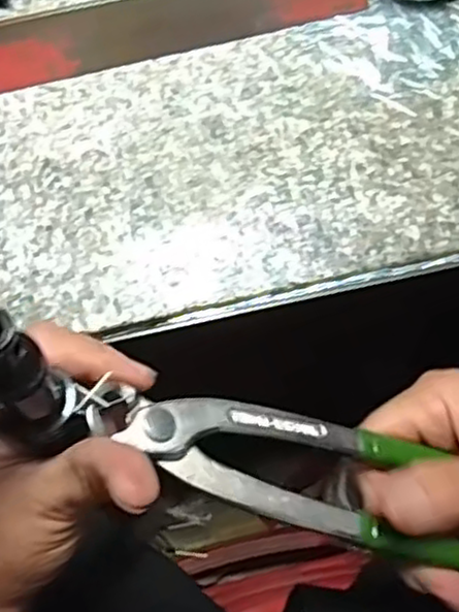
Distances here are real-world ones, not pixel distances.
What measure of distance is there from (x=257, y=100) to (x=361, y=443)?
219mm

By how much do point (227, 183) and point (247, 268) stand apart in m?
0.051

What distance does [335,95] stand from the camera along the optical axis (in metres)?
0.419

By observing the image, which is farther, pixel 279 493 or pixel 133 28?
pixel 133 28

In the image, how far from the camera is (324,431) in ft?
0.894

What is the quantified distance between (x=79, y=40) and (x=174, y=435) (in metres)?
0.258

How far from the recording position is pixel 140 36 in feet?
1.363

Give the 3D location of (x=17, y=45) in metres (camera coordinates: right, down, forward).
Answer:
(-0.119, -0.146, 0.394)

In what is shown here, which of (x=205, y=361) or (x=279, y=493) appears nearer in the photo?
(x=279, y=493)

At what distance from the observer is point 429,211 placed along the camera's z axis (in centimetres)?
39.7

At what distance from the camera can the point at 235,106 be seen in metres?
0.411

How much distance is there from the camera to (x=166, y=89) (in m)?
0.412

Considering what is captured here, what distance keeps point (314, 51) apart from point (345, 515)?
27.9 cm

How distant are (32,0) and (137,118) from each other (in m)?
0.107

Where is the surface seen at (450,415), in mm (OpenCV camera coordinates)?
(81, 40, 281)

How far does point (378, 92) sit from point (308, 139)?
53 mm

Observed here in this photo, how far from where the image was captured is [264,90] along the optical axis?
16.38 inches

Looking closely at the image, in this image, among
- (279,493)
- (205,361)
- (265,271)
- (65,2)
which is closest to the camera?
(279,493)

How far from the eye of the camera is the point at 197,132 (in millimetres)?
403

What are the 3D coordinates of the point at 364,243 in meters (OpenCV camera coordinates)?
(0.070, -0.033, 0.387)

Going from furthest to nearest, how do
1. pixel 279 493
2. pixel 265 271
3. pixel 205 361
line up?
pixel 205 361 > pixel 265 271 > pixel 279 493

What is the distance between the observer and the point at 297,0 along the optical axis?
430mm
